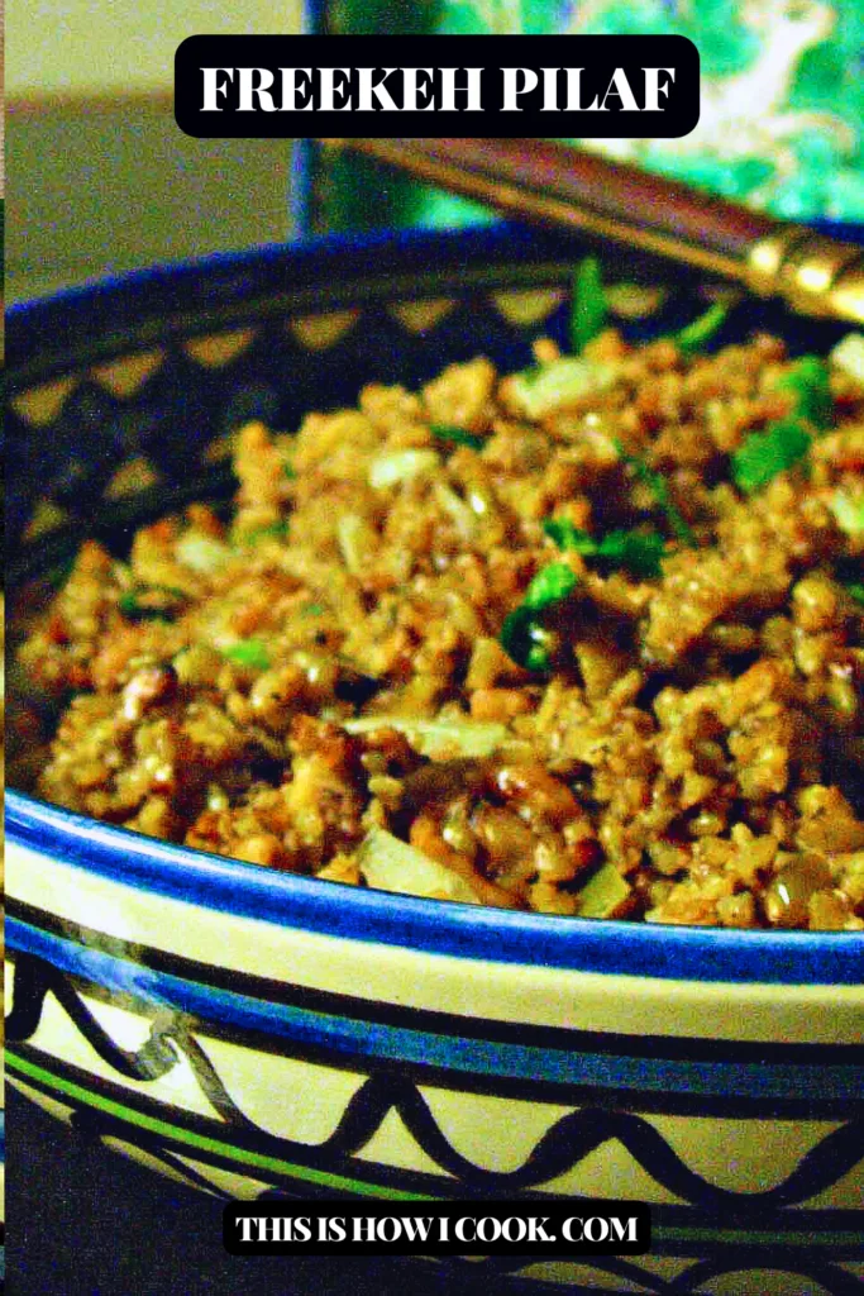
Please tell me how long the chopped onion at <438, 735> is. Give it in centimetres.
2.3
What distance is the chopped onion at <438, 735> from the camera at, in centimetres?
36.1
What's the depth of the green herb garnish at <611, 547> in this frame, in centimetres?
37.7
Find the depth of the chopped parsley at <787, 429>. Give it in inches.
16.5
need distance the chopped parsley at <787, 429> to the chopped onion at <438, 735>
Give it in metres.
0.099
